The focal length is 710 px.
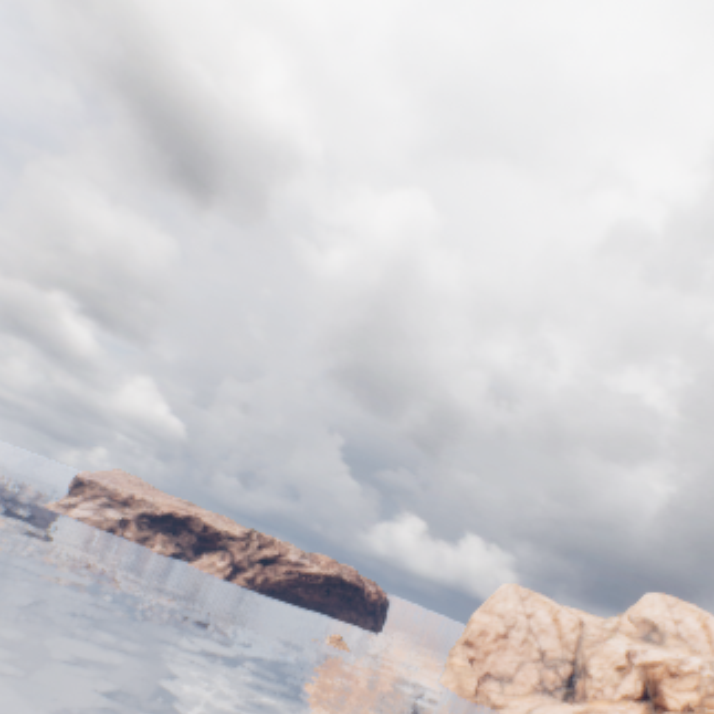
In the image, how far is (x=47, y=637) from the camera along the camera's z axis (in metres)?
75.3

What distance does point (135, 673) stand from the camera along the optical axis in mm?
74246

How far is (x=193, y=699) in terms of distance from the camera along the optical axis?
72.3 meters

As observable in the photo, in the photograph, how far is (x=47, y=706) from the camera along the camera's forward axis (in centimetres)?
5636
